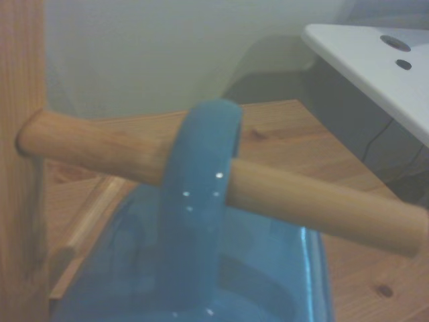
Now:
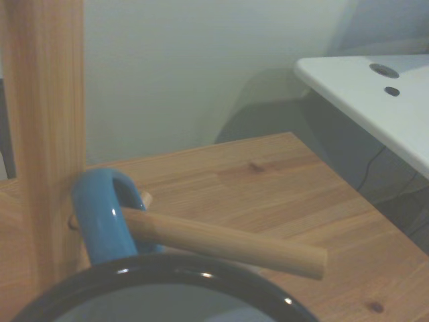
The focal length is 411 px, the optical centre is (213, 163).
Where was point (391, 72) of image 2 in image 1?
[403, 45]
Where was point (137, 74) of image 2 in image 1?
[132, 29]
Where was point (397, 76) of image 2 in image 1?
[409, 49]
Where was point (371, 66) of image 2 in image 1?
[382, 37]
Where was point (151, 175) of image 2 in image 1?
[142, 135]
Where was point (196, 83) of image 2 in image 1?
[196, 44]
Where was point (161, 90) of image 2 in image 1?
[157, 49]
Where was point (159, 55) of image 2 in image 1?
[157, 9]
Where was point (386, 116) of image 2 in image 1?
[397, 89]
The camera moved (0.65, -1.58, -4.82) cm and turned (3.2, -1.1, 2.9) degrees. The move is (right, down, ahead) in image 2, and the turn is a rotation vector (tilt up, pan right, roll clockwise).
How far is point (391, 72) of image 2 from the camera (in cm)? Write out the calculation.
In image 1: (403, 45)
Lens distortion: small
With the camera's turn undone = (403, 45) rotated by (-3.2, 1.1, -2.9) degrees = (404, 59)
Shift in x = 404 - 391 = 13 px
Pixels from centre = 404 - 213 = 191 px
Depth = (focal length * move right - pixels from centre * move ahead) / shift = (411 * 0.65 - 191 * (-4.82)) / 13 = (267.15 - (-920.62)) / 13 = 1187.77 / 13 = 91.4 cm
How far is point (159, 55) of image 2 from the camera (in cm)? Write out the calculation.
In image 1: (157, 9)
Lens distortion: small
With the camera's turn undone = (157, 9) rotated by (-3.2, 1.1, -2.9) degrees = (159, 38)
Shift in y = 38 - 55 = -17 px
Pixels from centre = 38 - 163 = -125 px
Depth = (focal length * move down - pixels from centre * move ahead) / shift = (411 * (-1.58) - (-125) * (-4.82)) / (-17) = (-649.38 - 602.5) / (-17) = -1251.88 / (-17) = 73.6 cm
